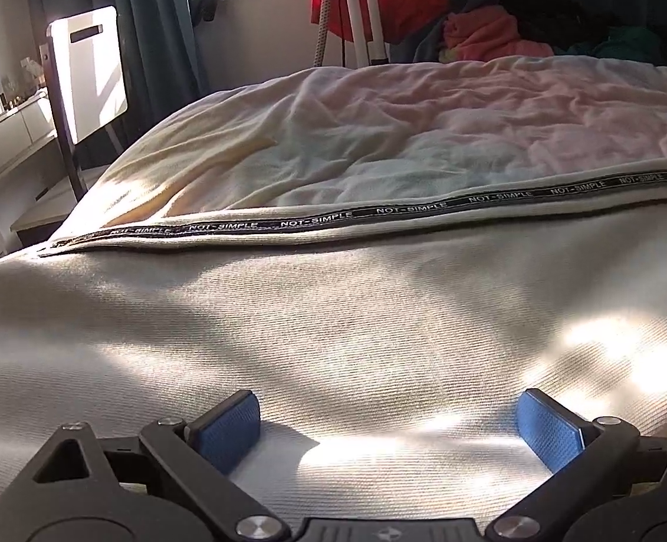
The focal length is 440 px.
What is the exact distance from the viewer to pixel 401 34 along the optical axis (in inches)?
46.59

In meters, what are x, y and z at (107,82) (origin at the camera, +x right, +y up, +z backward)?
(-0.701, 0.572, -1.134)

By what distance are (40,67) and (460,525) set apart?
1840 millimetres

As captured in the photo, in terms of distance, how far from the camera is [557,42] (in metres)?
1.050

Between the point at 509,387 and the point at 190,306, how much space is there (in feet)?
0.479

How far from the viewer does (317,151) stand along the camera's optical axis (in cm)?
39.7

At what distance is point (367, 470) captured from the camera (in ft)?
0.404

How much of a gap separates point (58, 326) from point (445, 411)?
0.193m

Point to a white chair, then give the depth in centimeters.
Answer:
(85, 66), 101.0 centimeters

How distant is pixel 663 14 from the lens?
1110mm

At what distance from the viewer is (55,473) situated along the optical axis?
0.076m

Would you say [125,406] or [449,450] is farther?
[125,406]

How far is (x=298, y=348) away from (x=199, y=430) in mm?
76

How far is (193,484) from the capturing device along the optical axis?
0.075m

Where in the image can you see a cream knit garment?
[385,308]

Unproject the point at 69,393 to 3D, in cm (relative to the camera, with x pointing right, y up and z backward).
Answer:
(-11.5, -5.0, -16.1)

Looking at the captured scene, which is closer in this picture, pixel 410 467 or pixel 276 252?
pixel 410 467

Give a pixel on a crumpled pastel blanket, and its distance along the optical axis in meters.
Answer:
[444,119], 0.432 meters

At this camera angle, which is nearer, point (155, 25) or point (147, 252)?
point (147, 252)

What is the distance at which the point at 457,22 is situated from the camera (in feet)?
3.872
